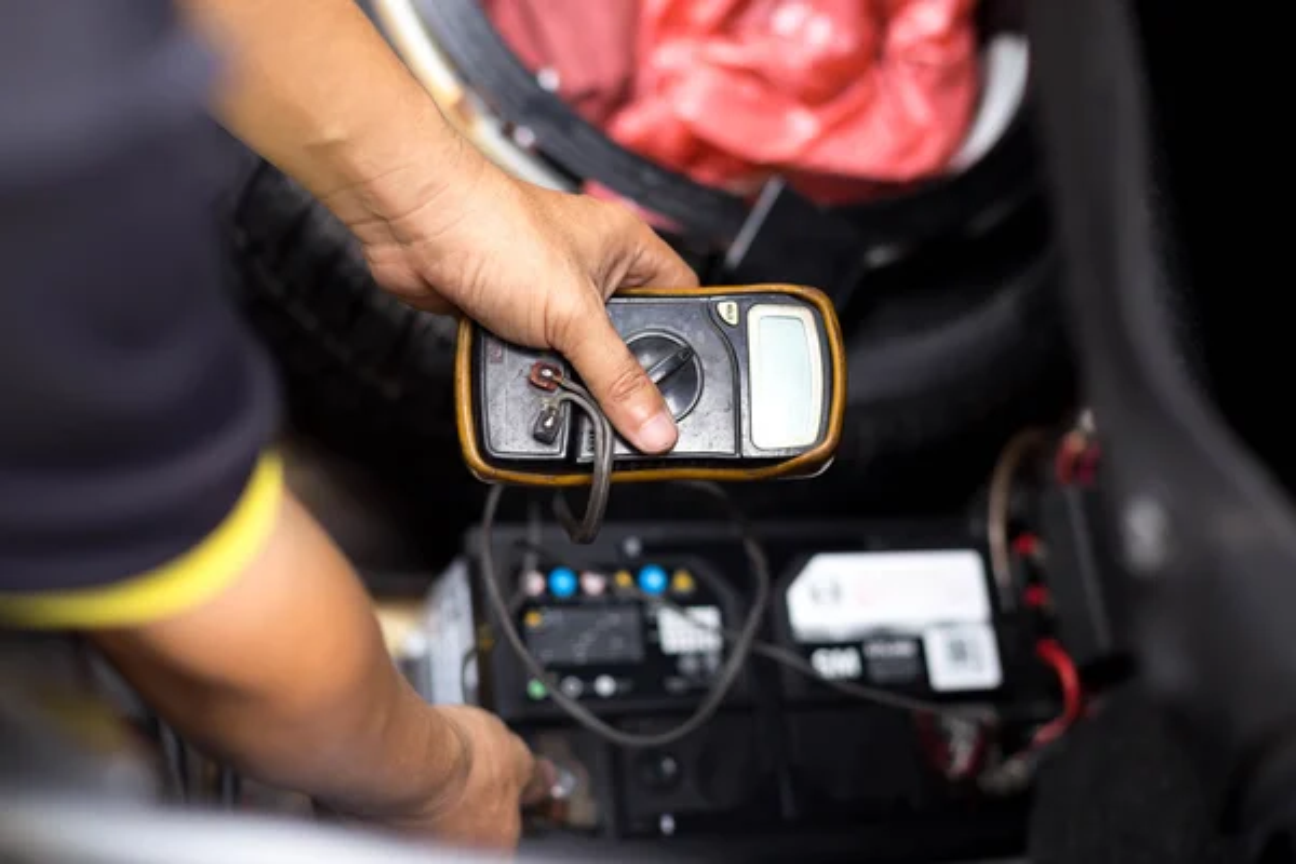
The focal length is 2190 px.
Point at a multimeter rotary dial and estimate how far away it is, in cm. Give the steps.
Pixel: (670, 370)
Opposite edges: (644, 333), (694, 407)
Size in the image = sqrt((694 - 644)**2 + (407 - 333)**2) = 89 px
True size ~ 4.4 cm
Depth = focal length * true size / size in the image = 2190 * 4.4 / 89 = 108.3 cm
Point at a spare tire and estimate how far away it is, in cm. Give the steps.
Pixel: (897, 357)
Opposite edges: (255, 325), (1053, 376)
Size in the image = sqrt((1053 - 255)**2 + (376 - 325)**2) = 800 px
True size ~ 53.3 cm
Depth = focal length * true size / size in the image = 2190 * 53.3 / 800 = 145.9 cm
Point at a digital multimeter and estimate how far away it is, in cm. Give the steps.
Pixel: (703, 376)
Opposite edges: (461, 420), (841, 368)
Size in the image = sqrt((841 - 461)**2 + (420 - 368)**2) = 384 px
True size ~ 18.8 cm
Depth = focal length * true size / size in the image = 2190 * 18.8 / 384 = 107.2 cm
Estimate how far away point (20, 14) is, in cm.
67.8
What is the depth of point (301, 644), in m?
0.90
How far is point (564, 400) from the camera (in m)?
1.06
